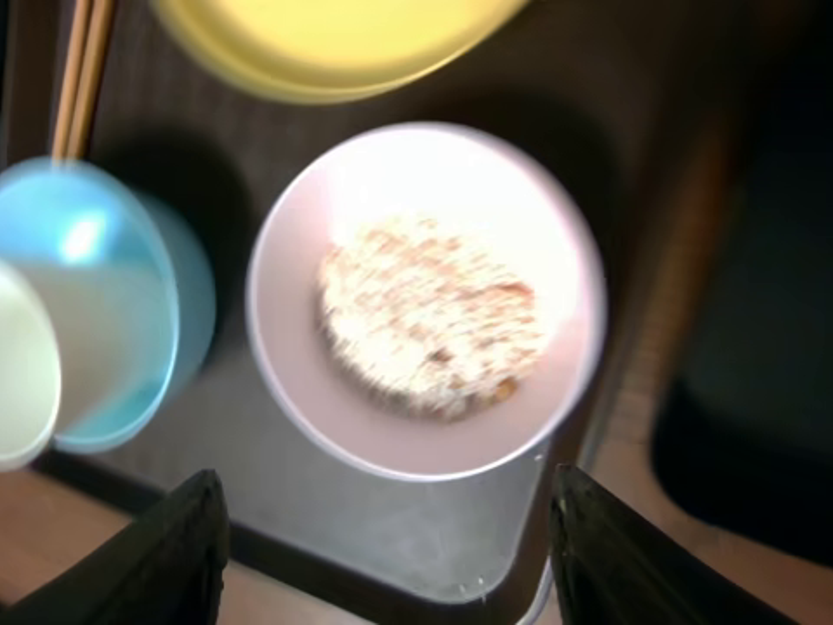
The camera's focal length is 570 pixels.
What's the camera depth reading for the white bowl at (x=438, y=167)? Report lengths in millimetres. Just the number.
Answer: 211
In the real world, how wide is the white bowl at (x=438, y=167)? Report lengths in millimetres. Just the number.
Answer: 134
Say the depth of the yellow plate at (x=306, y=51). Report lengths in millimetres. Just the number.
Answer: 233
